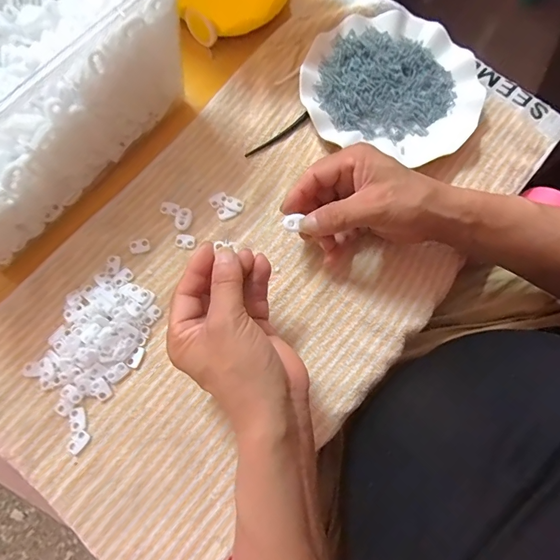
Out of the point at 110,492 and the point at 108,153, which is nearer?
the point at 110,492

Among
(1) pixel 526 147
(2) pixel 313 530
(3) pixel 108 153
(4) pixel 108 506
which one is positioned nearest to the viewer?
(2) pixel 313 530

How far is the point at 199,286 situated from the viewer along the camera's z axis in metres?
0.278

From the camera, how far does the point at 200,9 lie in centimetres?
37.9

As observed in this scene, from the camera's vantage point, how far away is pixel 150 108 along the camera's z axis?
35.8 cm

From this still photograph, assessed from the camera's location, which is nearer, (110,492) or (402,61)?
(110,492)

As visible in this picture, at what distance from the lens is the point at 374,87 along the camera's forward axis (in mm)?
394

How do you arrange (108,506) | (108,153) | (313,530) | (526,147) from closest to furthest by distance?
1. (313,530)
2. (108,506)
3. (108,153)
4. (526,147)

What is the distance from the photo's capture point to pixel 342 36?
40.9 cm

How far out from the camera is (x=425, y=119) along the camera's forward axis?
391 millimetres

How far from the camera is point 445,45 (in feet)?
1.318

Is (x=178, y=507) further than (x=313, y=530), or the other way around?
(x=178, y=507)

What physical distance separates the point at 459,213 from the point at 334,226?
0.097m

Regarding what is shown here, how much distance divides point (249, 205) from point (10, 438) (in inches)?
11.30

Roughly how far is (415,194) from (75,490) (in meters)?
0.354

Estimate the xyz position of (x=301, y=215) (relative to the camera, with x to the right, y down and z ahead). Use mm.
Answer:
(19, -55, 323)

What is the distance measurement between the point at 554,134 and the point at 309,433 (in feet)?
1.326

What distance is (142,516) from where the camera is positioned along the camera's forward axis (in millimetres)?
296

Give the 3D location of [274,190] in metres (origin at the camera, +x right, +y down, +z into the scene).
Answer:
(-0.005, -0.090, 0.377)

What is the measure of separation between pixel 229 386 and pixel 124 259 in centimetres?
18.4

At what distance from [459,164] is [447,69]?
0.112 m

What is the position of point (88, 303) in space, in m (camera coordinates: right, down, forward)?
(-0.170, 0.021, 0.335)

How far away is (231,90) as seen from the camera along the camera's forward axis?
0.408 metres
